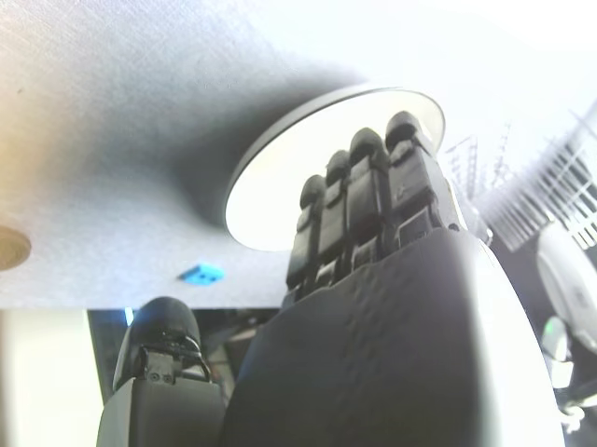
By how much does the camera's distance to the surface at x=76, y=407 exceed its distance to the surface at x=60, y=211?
0.254 metres.

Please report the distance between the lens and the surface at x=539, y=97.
0.355 metres.

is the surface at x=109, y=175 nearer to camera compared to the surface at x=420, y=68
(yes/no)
Yes.

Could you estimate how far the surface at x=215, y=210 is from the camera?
0.259 metres.

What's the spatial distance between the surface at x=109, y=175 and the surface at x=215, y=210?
0.088 metres.

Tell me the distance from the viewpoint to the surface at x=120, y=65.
0.132 metres.

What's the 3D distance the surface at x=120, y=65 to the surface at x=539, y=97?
0.419 metres.

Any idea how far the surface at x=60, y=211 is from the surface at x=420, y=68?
0.257 metres.

